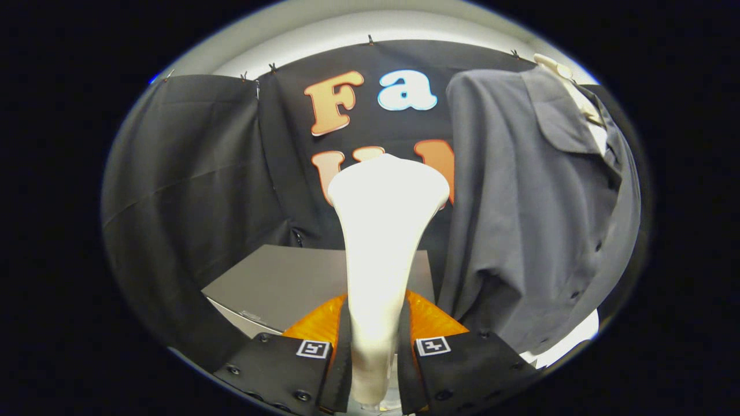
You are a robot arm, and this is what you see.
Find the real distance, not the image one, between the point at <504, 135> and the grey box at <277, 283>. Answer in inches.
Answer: Roughly 20.1 inches.
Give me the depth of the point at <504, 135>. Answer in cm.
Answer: Roughly 13.3 centimetres.
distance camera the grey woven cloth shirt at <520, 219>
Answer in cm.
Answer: Roughly 13.7 centimetres.
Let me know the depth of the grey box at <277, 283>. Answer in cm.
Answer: Roughly 38.0 centimetres.
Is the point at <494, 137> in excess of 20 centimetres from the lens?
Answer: No.
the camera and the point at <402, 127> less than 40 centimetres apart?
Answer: No.
